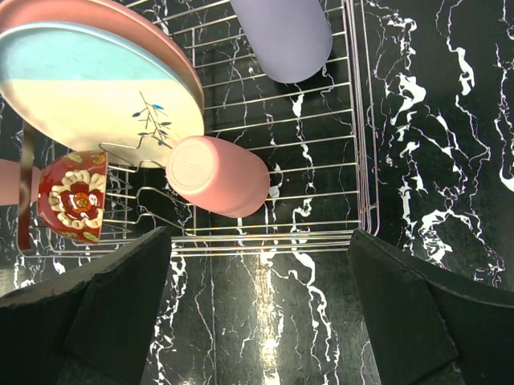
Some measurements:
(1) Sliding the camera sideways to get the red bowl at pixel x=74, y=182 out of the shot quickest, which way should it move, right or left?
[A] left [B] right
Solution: [B]
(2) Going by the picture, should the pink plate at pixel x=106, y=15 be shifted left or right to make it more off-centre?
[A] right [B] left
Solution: [B]
